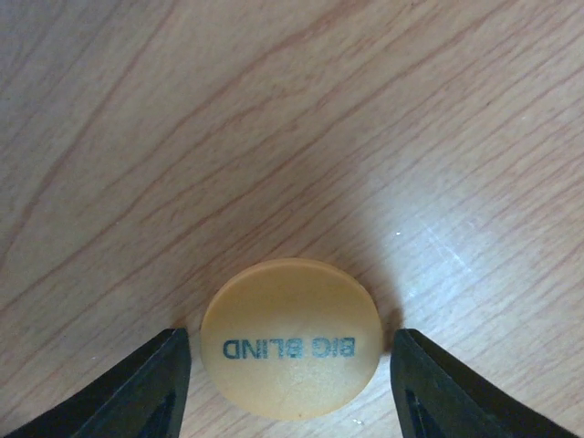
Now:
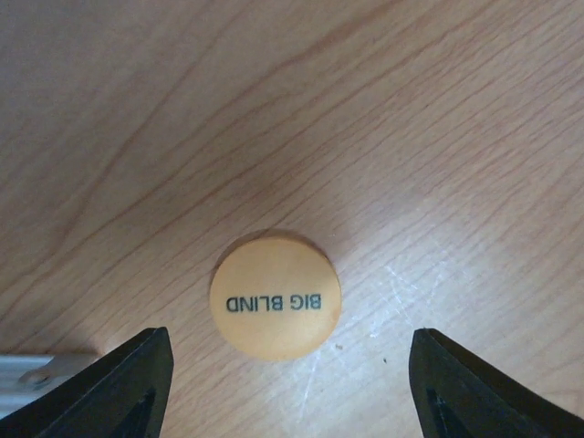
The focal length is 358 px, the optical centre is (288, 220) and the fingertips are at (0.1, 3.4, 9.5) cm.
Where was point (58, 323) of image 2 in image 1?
out of view
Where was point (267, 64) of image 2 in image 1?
[251, 48]
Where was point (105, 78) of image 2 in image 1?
[8, 77]
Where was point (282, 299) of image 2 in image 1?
[302, 343]
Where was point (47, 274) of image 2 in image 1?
out of view
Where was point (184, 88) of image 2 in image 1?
[128, 86]
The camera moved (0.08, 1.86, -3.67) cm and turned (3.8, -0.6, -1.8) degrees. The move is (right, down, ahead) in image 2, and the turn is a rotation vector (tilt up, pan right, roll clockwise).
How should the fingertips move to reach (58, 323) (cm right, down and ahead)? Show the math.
Match in image 1: out of view, so can't triangulate
Depth by eye ≈ 13.5 cm
Right of the camera = (x - centre x) · depth / focal length = (58 - 288) · 13.5 / 358 = -8.7 cm
Down from the camera = (y - centre y) · depth / focal length = (323 - 220) · 13.5 / 358 = 3.9 cm
Offset = (right, down, depth) - fingertips = (-8.7, 3.9, 13.5) - (0.1, 3.4, 9.5) = (-8.8, 0.5, 4.0) cm
Would closing now pinch that exact spot? no
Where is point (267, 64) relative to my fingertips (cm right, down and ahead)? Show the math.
Match in image 1: (251, 48)
Lens distortion: small
Without the rotation = (251, 48) rotated by (-3.8, 0.6, 1.8) degrees = (261, 76)
Parallax in y = 76 - 64 = 12 px
Pixels from centre = 76 - 220 = -144 px
Depth = (focal length · move down - pixels from centre · move ahead) / parallax = (358 · 1.86 - (-144) · (-3.67)) / 12 = (665.88 - 528.48) / 12 = 137.4 / 12 = 11.5 cm
Right of the camera = (x - centre x) · depth / focal length = (267 - 288) · 11.5 / 358 = -0.7 cm
Down from the camera = (y - centre y) · depth / focal length = (64 - 220) · 11.5 / 358 = -5.0 cm
Offset = (right, down, depth) - fingertips = (-0.7, -5.0, 11.5) - (0.1, 3.4, 9.5) = (-0.8, -8.4, 2.0) cm
Would closing now pinch that exact spot? no
